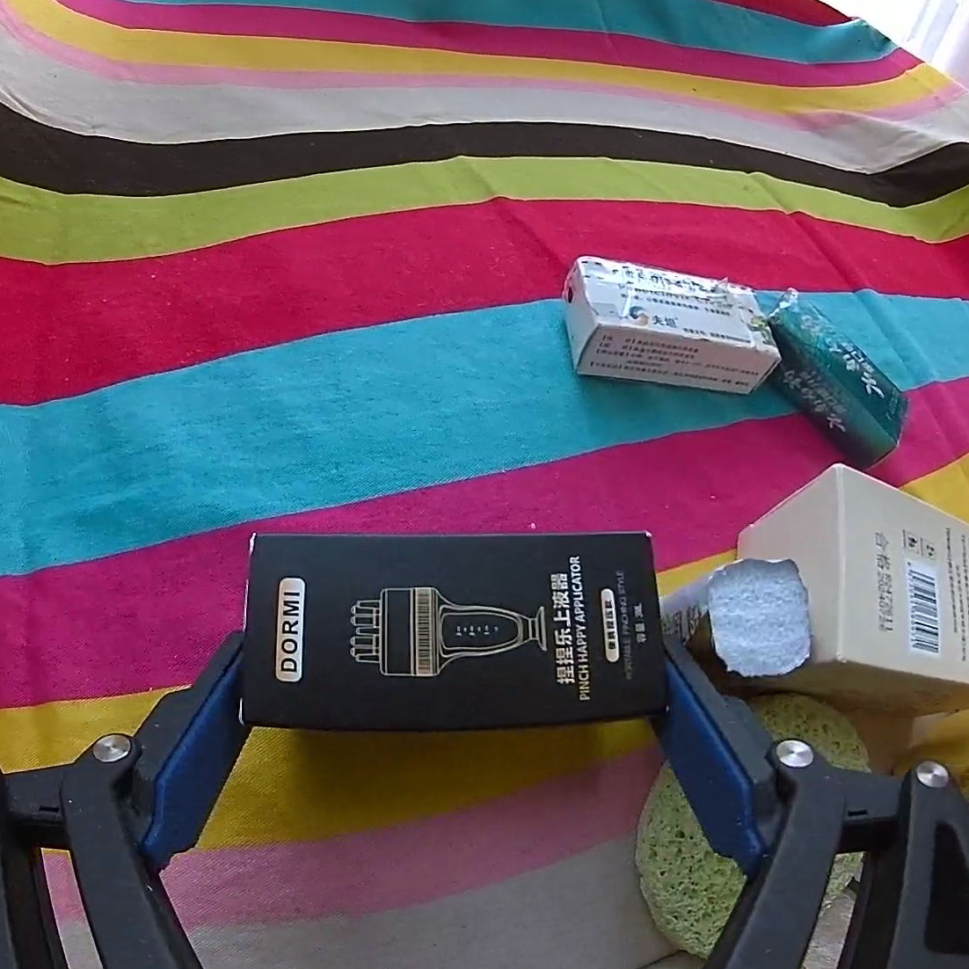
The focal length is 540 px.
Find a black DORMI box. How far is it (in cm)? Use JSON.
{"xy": [365, 634], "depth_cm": 9.6}
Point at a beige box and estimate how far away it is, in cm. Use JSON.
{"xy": [912, 594], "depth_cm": 9.5}
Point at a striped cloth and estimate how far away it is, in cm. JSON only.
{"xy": [321, 146], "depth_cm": 23.0}
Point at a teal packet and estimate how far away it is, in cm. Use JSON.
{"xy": [824, 372], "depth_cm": 15.8}
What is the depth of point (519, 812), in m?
0.118
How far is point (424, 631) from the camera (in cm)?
9.7
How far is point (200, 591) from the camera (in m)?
0.136
